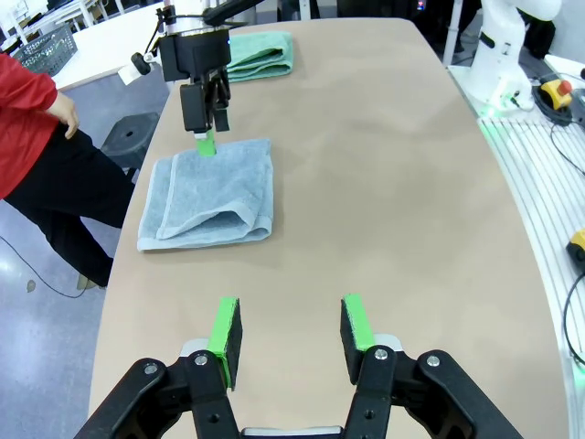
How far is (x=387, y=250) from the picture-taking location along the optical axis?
40.3cm

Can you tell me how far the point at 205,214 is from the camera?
428 mm

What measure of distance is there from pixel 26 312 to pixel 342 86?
6.216 feet

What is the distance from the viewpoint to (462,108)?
1.766 ft

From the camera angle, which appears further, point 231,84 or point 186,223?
point 231,84

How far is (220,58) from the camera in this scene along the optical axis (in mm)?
376

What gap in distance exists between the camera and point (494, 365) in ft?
1.008

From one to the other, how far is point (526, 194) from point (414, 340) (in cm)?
48.6

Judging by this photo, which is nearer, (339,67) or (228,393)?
(228,393)

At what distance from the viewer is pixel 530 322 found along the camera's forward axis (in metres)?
0.325

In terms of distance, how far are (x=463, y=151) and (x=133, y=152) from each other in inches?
48.37

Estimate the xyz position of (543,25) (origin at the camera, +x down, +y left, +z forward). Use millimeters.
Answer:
(-1882, -2361, 2014)

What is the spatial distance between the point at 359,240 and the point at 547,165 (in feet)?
1.957

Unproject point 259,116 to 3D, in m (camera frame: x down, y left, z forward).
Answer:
(-0.194, 0.058, 0.565)

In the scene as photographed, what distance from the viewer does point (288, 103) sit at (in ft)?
1.893

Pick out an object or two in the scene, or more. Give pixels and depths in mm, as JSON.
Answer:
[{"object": "green towel", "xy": [261, 52], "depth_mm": 614}, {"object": "blue towel", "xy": [207, 194], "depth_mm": 479}]

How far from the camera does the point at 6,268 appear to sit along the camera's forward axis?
153.1 centimetres

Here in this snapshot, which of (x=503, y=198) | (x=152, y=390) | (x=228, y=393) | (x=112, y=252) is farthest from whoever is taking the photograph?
(x=112, y=252)
